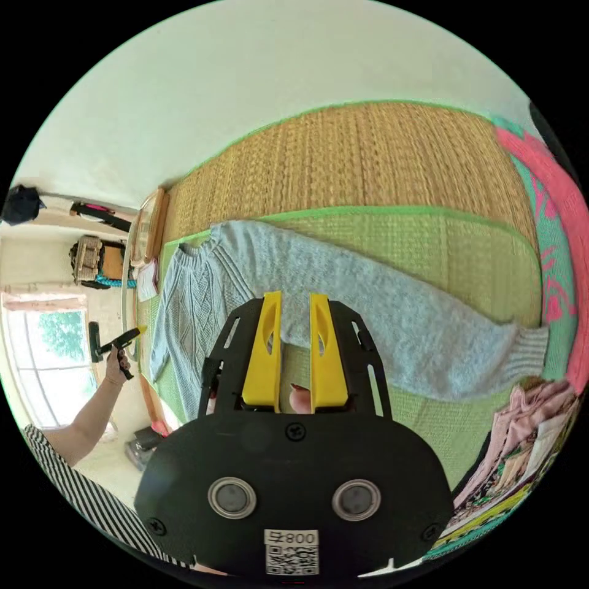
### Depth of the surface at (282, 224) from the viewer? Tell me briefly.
Close to 12.6 inches.

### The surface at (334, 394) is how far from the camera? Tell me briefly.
2.4 inches or so.

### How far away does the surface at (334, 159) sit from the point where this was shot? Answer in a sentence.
Its depth is about 10.4 inches.

